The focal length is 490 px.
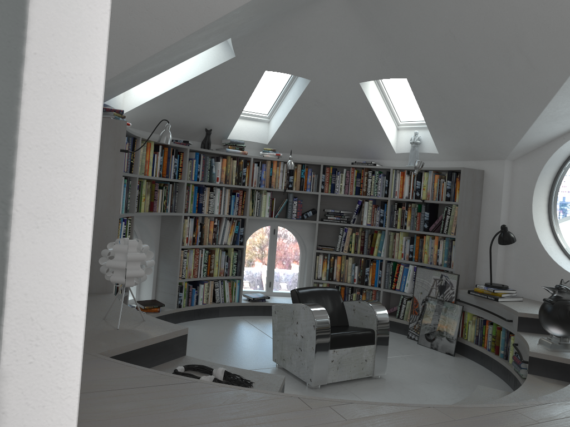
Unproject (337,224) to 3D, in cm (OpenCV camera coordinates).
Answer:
(68, 34, 644)

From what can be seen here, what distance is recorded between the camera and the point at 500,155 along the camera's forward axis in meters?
5.43

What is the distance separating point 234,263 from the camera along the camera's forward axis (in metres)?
6.25

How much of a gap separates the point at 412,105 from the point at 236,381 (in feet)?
60.6

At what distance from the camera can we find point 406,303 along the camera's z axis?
6041 mm

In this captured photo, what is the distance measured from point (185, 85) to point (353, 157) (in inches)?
106

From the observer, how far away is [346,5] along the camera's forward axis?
4788 millimetres

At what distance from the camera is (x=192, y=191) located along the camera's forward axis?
5.85 meters

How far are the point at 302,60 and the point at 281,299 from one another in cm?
317

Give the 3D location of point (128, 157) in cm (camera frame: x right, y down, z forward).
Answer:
(-147, -39, 462)

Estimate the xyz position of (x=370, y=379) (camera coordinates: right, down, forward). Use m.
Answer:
(0.76, 1.61, 4.39)

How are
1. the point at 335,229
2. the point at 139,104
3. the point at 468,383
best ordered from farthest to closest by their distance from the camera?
1. the point at 335,229
2. the point at 139,104
3. the point at 468,383

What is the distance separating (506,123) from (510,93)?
478 millimetres

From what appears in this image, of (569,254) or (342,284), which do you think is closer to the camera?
(569,254)

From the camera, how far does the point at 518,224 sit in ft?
17.7

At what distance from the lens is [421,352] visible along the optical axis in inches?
210

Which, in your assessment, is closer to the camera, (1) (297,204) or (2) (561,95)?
(2) (561,95)

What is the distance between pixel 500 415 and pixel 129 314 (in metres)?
2.27

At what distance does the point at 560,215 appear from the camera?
32.0 metres

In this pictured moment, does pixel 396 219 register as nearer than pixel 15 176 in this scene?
No

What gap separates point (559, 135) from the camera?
5.00 m

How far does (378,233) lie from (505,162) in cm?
174

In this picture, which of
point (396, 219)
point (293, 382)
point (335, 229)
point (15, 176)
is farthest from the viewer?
point (335, 229)
